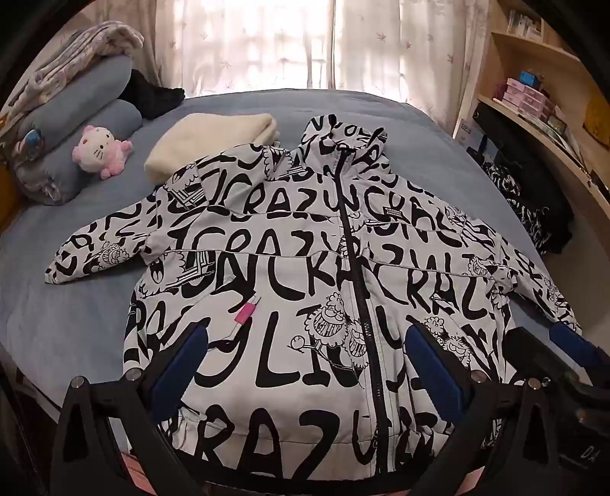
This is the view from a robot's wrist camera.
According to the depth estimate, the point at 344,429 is 0.179 metres from the camera.
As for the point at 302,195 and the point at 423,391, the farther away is the point at 302,195.
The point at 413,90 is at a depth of 0.990 metres.
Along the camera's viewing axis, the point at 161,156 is 0.411 metres out.
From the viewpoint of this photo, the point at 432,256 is 0.368 metres away.
